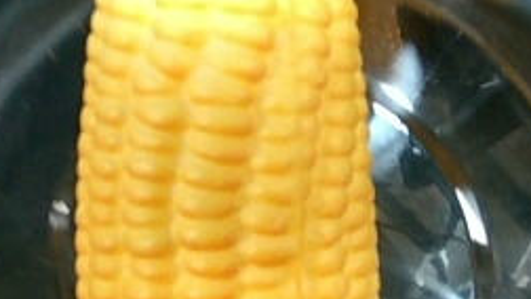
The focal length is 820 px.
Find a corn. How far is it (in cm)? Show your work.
Location: (228, 268)
Opposite edges: (83, 124), (365, 124)
Apparent size = 365 - 83 = 282 px
Real size ≈ 4.1 cm
Distance from the camera = focal length * real size / apparent size = 820 * 4.1 / 282 = 11.9 cm
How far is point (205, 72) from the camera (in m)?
0.109
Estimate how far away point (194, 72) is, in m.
0.109
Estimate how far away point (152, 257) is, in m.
0.114
